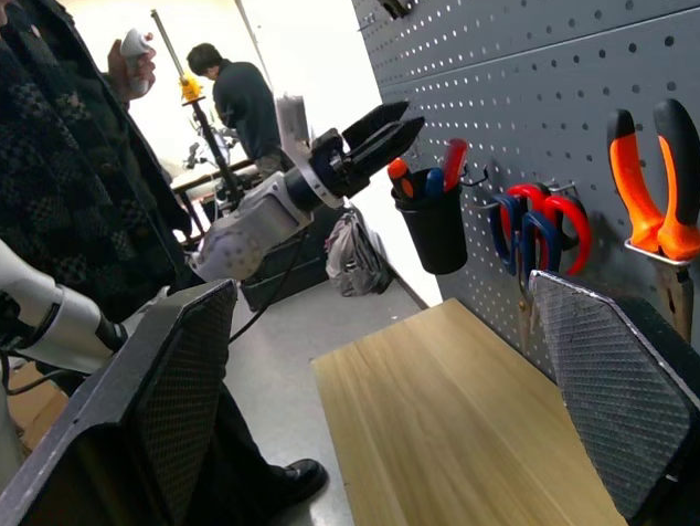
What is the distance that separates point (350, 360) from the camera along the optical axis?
0.753 m

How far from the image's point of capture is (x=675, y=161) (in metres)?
0.223

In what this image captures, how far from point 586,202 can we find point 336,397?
46.5 centimetres

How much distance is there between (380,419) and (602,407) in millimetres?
556

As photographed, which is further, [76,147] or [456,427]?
[76,147]

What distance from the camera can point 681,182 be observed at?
22.4cm

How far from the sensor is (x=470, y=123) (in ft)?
1.590

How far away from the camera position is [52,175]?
643 millimetres

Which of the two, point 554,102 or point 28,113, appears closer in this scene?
point 554,102

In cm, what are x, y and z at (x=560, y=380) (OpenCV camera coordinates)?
(4.6, 2.6, 9.5)

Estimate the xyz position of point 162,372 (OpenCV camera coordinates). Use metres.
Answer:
(-0.028, 0.017, 0.065)

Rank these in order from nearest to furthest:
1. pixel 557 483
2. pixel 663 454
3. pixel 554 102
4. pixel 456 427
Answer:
pixel 663 454
pixel 554 102
pixel 557 483
pixel 456 427

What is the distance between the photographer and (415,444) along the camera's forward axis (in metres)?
0.540

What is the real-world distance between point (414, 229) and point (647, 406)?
0.447m

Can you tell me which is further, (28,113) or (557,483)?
(28,113)

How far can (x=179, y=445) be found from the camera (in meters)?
0.069

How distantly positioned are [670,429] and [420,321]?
0.734m

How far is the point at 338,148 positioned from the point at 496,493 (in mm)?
387

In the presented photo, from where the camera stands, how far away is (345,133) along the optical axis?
468 mm

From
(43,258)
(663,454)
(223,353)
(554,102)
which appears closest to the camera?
(663,454)

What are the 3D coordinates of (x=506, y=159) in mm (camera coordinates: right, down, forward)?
(159, -105, 444)

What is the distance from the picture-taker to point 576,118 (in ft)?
1.088

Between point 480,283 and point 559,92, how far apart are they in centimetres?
37.0
